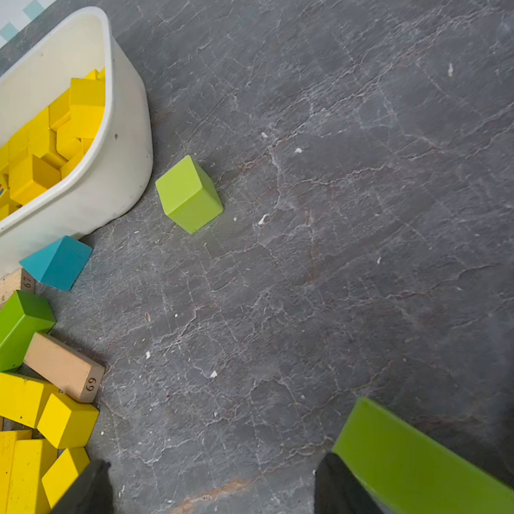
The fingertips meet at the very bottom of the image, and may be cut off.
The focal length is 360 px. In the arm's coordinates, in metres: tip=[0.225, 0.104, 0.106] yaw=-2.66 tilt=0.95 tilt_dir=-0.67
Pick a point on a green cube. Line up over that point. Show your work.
Green cube: at (186, 190)
Spot straight below the gripper: (310, 463)
Offset right in the picture ≈ -0.054 m
Offset up in the picture ≈ 0.147 m
Picture right, in the arm's axes = (cos(yaw), sin(yaw)) = (cos(-2.66), sin(-2.66)) = (-0.886, -0.463)
Picture up, in the arm's axes = (-sin(yaw), cos(yaw)) = (0.463, -0.886)
Move = offset right × picture right + offset up × picture up = -0.054 × (-0.886, -0.463) + 0.147 × (0.463, -0.886) = (0.116, -0.105) m
Target = tip + move = (0.225, 0.104) + (0.116, -0.105) = (0.341, -0.001) m
Length of the move = √(0.116² + (-0.105)²) = 0.156 m
Lined up before the move (within 0.02 m)? 0.156 ≥ 0.02, so no
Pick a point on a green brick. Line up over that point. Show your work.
Green brick: at (458, 505)
Spot straight below the gripper: (310, 463)
Offset right in the picture ≈ 0.058 m
Offset up in the picture ≈ -0.009 m
Picture right, in the arm's axes = (cos(yaw), sin(yaw)) = (cos(-2.66), sin(-2.66)) = (-0.886, -0.463)
Picture up, in the arm's axes = (-sin(yaw), cos(yaw)) = (0.463, -0.886)
Move = offset right × picture right + offset up × picture up = 0.058 × (-0.886, -0.463) + (-0.009) × (0.463, -0.886) = (-0.056, -0.019) m
Target = tip + move = (0.225, 0.104) + (-0.056, -0.019) = (0.169, 0.085) m
Length of the move = √((-0.056)² + (-0.019)²) = 0.059 m
Lined up before the move (within 0.02 m)? 0.059 ≥ 0.02, so no
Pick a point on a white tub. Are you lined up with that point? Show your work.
White tub: at (102, 187)
Spot straight below the gripper: (310, 463)
Offset right in the picture ≈ -0.120 m
Offset up in the picture ≈ 0.165 m
Picture right, in the arm's axes = (cos(yaw), sin(yaw)) = (cos(-2.66), sin(-2.66)) = (-0.886, -0.463)
Picture up, in the arm's axes = (-sin(yaw), cos(yaw)) = (0.463, -0.886)
Move = offset right × picture right + offset up × picture up = -0.120 × (-0.886, -0.463) + 0.165 × (0.463, -0.886) = (0.183, -0.091) m
Target = tip + move = (0.225, 0.104) + (0.183, -0.091) = (0.408, 0.013) m
Length of the move = √(0.183² + (-0.091)²) = 0.204 m
Lined up (within 0.02 m)? 0.204 ≥ 0.02, so no
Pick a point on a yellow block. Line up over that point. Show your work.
Yellow block: at (66, 421)
Spot straight below the gripper: (310, 463)
Offset right in the picture ≈ -0.149 m
Offset up in the picture ≈ 0.019 m
Picture right, in the arm's axes = (cos(yaw), sin(yaw)) = (cos(-2.66), sin(-2.66)) = (-0.886, -0.463)
Picture up, in the arm's axes = (-sin(yaw), cos(yaw)) = (0.463, -0.886)
Move = offset right × picture right + offset up × picture up = -0.149 × (-0.886, -0.463) + 0.019 × (0.463, -0.886) = (0.141, 0.052) m
Target = tip + move = (0.225, 0.104) + (0.141, 0.052) = (0.366, 0.156) m
Length of the move = √(0.141² + 0.052²) = 0.150 m
Lined up before the move (within 0.02 m)? 0.150 ≥ 0.02, so no
